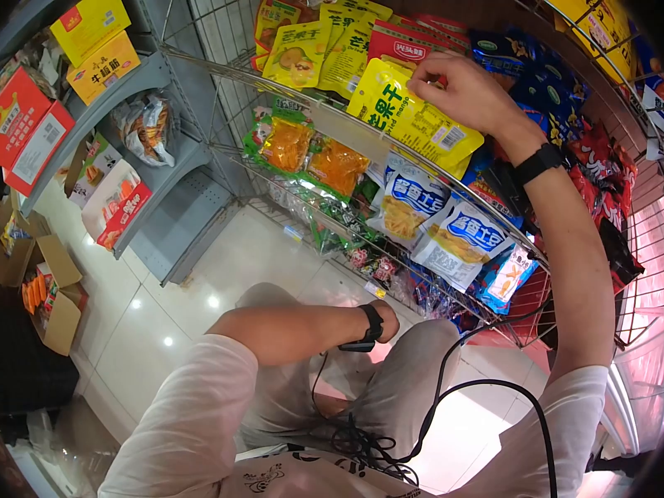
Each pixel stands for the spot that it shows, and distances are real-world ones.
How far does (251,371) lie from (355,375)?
0.734 meters

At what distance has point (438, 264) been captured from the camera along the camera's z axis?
0.526 meters

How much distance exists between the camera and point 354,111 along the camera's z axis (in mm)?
336

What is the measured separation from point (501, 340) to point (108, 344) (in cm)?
164.5

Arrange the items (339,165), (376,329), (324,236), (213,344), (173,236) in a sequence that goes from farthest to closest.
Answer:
(173,236) > (324,236) > (339,165) > (376,329) > (213,344)

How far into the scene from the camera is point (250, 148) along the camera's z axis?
0.636 metres

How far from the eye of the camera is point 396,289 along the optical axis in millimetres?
734

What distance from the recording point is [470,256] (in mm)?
493

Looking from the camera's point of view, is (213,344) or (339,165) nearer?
(213,344)

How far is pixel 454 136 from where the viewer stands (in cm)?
28.1

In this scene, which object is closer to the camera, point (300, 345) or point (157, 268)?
point (300, 345)

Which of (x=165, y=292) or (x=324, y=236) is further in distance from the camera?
(x=165, y=292)

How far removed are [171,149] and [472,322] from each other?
1.045m

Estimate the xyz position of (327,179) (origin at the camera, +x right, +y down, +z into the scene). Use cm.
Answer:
(-0.9, -16.9, 60.3)

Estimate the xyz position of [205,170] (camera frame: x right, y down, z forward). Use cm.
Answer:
(-52.4, -33.0, 94.1)

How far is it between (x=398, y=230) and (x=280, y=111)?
40.5cm

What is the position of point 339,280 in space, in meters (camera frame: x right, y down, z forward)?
(0.029, 0.120, 0.985)

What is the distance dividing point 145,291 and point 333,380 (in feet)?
2.888

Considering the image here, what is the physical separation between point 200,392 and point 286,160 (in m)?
0.518

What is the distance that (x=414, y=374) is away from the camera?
40.5 cm

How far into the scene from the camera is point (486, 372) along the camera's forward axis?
3.083ft

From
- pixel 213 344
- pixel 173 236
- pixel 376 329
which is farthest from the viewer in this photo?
pixel 173 236

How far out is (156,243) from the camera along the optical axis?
845 mm
